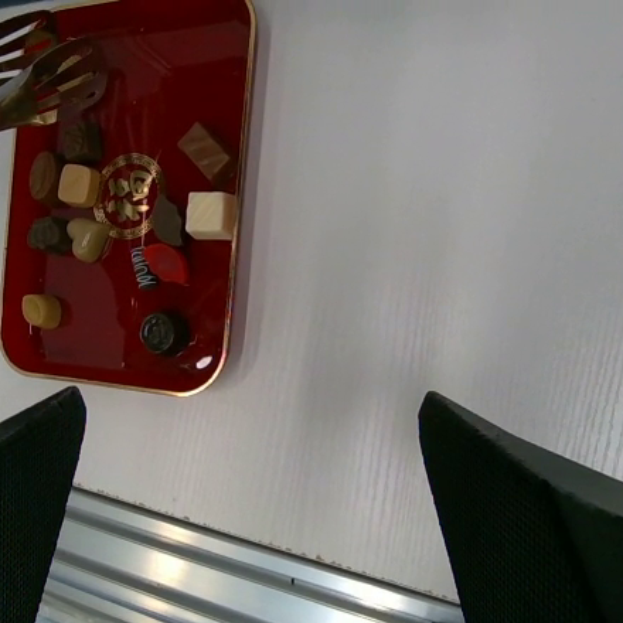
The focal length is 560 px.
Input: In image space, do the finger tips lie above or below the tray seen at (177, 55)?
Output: below
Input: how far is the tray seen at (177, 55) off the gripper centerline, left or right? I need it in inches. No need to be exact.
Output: left by 2 inches
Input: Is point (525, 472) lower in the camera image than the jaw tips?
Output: yes
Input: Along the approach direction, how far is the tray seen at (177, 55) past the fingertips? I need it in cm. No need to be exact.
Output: 27 centimeters
